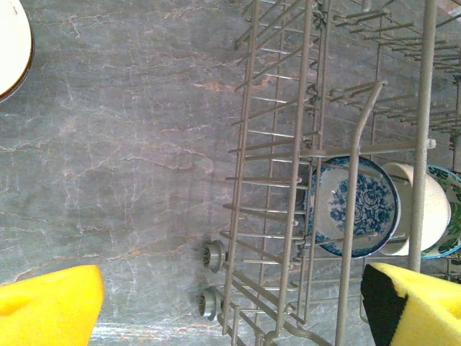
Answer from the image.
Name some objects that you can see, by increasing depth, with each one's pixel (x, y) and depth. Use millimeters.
white bowl: [436, 207], 308 mm
blue floral bowl: [378, 207], 320 mm
green floral plate: [450, 241], 338 mm
grey metal dish rack: [274, 274], 372 mm

